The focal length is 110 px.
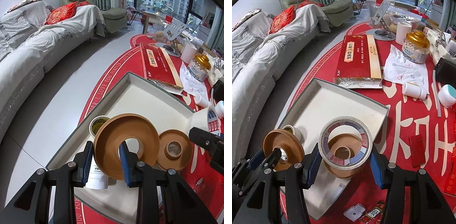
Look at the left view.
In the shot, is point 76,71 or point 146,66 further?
point 76,71

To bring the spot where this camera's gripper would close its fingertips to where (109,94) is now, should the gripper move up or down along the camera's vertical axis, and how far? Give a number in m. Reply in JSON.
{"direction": "up", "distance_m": 0.080}

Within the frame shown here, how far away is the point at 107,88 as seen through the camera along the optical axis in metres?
0.270

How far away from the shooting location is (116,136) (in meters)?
0.121

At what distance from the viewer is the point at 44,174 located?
0.055 metres

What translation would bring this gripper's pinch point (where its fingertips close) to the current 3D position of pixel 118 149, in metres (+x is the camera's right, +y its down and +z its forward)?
(0.015, 0.000, -0.014)

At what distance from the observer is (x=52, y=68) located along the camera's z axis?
938mm

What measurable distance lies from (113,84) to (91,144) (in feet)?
0.668

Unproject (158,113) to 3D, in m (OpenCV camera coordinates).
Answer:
(0.111, 0.003, 0.236)

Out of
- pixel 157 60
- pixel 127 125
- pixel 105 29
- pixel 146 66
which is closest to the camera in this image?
pixel 127 125

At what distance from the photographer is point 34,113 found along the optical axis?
2.272 feet

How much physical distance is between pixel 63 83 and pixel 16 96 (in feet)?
1.475

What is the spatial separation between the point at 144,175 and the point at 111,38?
5.900 feet

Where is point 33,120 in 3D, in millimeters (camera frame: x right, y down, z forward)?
(-618, 56, 664)

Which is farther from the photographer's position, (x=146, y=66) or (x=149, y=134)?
(x=146, y=66)

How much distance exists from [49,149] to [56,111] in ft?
0.941

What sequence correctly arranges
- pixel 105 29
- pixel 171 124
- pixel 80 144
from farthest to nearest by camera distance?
pixel 105 29 > pixel 171 124 > pixel 80 144

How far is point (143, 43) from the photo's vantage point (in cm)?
38.9

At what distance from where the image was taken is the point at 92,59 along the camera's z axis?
1043mm

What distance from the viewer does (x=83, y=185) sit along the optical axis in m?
0.060

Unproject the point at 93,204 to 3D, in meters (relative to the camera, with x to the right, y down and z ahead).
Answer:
(-0.028, 0.154, 0.125)

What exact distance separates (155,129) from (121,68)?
25.1cm

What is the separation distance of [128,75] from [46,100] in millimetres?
766

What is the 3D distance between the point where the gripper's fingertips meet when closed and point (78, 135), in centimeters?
8.3

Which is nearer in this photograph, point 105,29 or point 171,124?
point 171,124

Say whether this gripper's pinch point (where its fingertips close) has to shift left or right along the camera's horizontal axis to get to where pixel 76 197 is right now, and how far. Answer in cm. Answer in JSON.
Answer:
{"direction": "left", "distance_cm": 4.6}

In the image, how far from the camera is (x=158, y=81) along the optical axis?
0.263 m
